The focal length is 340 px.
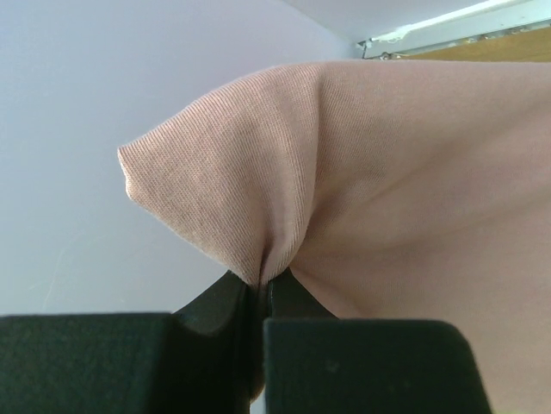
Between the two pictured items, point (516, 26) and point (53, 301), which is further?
point (53, 301)

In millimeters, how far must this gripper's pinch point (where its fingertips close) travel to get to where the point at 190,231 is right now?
52

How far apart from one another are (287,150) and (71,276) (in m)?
0.333

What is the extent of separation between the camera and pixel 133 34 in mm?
331

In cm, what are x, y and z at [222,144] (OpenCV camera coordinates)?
(-1.7, -2.0, 10.3)

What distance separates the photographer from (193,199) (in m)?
0.102

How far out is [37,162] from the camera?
311 mm

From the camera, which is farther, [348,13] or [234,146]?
[348,13]

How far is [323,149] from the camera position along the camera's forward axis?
12.2cm

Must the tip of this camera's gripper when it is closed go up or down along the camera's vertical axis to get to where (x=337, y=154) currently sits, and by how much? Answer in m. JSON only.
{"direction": "up", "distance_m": 0.040}

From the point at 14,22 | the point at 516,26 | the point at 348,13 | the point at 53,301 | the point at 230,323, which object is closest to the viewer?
the point at 230,323

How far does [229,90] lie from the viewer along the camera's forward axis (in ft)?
0.348

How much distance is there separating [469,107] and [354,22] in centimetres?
34.7

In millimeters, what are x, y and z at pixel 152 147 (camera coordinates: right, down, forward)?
(-37, -19, 99)

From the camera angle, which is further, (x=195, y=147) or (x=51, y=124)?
(x=51, y=124)

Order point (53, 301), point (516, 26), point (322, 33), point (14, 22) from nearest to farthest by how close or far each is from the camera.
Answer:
point (14, 22) → point (516, 26) → point (53, 301) → point (322, 33)

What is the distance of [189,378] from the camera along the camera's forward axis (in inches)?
1.69

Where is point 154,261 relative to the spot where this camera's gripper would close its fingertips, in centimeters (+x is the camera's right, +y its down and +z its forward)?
(-13.6, 4.0, 23.9)

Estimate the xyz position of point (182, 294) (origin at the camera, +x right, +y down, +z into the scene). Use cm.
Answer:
(-11.8, 10.3, 41.5)

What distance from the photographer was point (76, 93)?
0.316 m

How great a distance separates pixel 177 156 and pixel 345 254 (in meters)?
0.088

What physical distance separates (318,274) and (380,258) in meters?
0.032

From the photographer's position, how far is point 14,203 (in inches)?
12.11

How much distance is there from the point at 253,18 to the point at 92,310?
376 millimetres

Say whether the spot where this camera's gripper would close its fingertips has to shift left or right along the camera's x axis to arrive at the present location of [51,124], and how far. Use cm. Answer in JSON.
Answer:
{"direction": "left", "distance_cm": 20.5}

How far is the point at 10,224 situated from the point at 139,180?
0.298 meters

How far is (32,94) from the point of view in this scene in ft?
0.980
